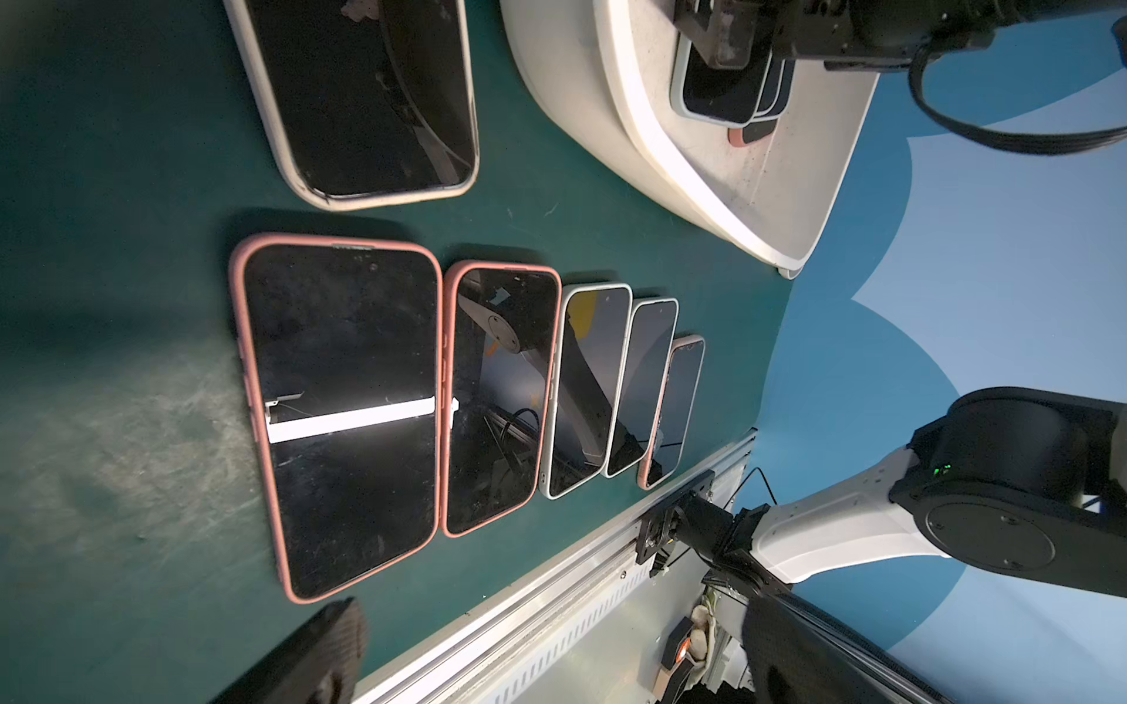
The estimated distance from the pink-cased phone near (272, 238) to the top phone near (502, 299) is ten centimetres.
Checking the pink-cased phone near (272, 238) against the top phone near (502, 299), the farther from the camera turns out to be the top phone.
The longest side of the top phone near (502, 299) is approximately fifteen centimetres.
